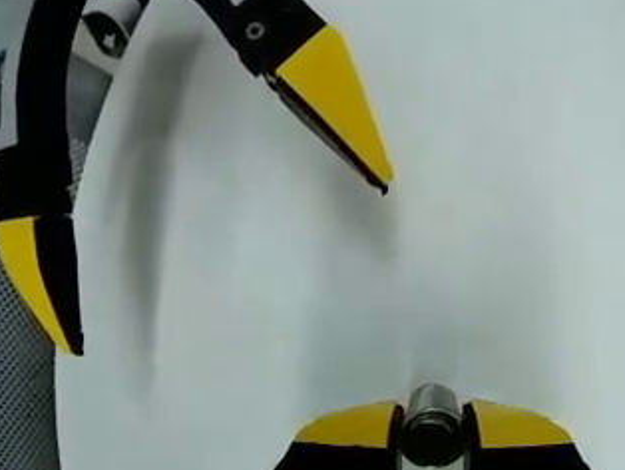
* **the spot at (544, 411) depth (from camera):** 122 mm
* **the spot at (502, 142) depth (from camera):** 152 mm
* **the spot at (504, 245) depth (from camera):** 142 mm
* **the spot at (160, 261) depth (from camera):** 182 mm
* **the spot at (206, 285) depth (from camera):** 172 mm
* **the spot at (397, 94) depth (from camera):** 171 mm
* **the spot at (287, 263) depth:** 164 mm
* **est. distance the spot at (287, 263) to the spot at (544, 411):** 110 mm
